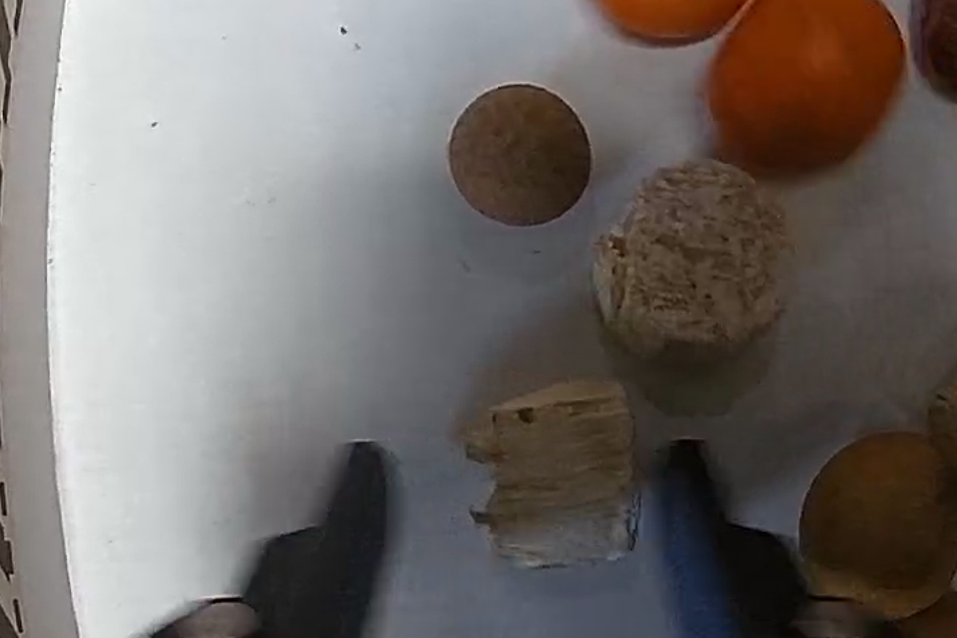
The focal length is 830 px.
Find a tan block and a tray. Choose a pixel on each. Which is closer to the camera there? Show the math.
Tan block: at (553, 472), depth ≈ 10.8 cm
Tray: at (242, 122), depth ≈ 15.5 cm
Compare the depths: 10.8 < 15.5
Closer: tan block
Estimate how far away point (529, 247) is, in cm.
13.9
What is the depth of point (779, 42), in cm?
11.9
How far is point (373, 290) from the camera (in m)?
0.142
